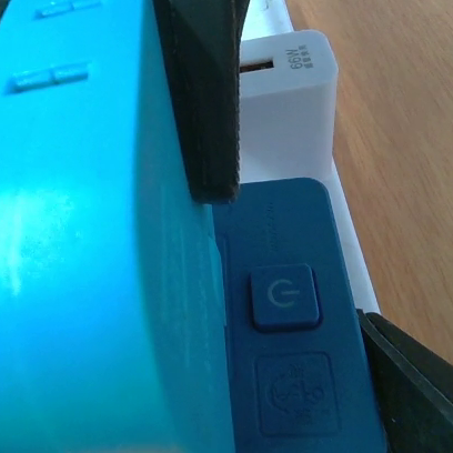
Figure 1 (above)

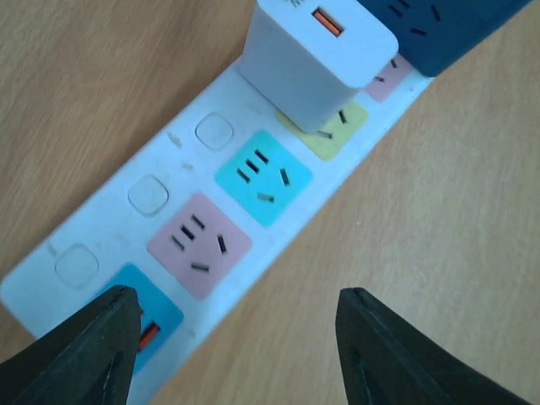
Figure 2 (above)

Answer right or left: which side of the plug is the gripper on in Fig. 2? Left.
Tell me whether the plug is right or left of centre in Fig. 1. Left.
